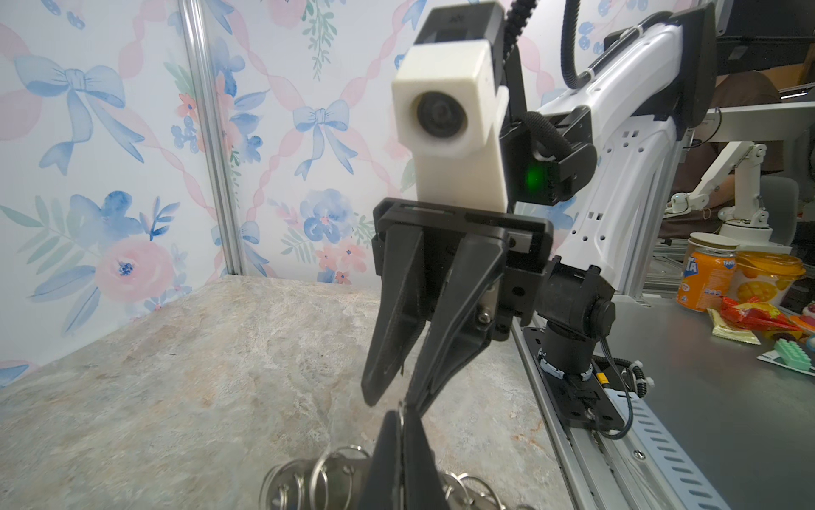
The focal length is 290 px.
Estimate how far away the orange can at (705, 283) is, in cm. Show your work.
True size ≈ 12.0 cm
Edge pixels: (699, 311), (715, 248)
Size in pixels = √((715 - 699)² + (311 - 248)²) = 65 px
Depth = focal length × true size / size in pixels = 290 × 12.0 / 65 = 53.5 cm
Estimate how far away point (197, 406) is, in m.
0.360
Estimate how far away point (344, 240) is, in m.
0.759
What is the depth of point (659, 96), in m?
0.323
